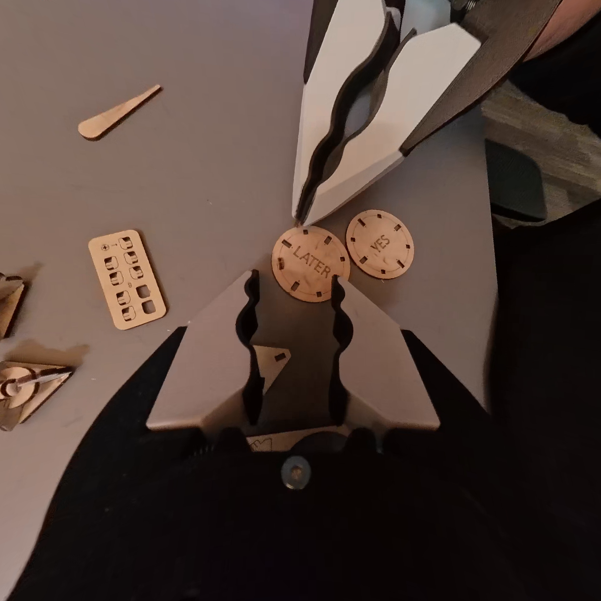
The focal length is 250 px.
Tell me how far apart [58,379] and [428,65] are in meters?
0.21

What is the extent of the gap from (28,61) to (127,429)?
9.17 inches

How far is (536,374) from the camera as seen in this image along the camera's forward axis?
0.504 ft

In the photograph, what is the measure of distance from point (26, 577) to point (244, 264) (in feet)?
0.44

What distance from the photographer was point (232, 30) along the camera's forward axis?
0.19 m

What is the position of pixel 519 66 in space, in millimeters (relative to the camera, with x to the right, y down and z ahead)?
(145, -155, 167)

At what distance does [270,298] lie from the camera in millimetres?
155

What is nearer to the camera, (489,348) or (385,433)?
(385,433)

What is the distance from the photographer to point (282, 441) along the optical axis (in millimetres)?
133

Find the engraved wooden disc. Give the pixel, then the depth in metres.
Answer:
(309,263), 0.164 metres

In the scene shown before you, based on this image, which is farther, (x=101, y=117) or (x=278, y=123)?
(x=278, y=123)

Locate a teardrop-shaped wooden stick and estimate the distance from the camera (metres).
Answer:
[117, 114], 0.156 metres

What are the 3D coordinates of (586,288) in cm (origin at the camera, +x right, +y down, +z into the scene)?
(17.2, -0.7, 15.2)

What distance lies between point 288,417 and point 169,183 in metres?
0.16

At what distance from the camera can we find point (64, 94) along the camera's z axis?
153mm

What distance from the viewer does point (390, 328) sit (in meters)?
0.09

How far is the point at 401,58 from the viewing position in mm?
103

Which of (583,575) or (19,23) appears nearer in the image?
(583,575)

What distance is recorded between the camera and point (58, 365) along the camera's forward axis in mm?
123
